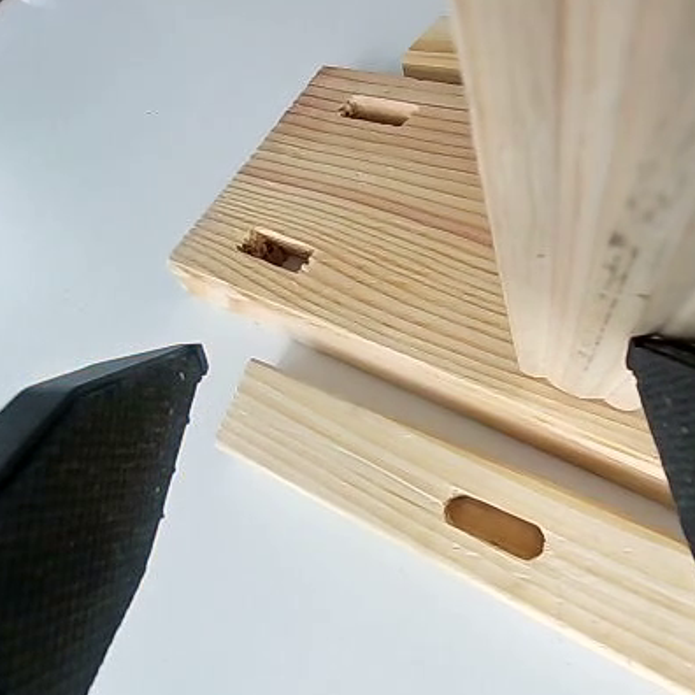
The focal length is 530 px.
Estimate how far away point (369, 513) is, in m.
0.157
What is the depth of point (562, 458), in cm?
16.7
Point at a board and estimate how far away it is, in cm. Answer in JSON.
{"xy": [602, 576], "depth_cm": 13.4}
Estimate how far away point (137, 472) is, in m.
0.077
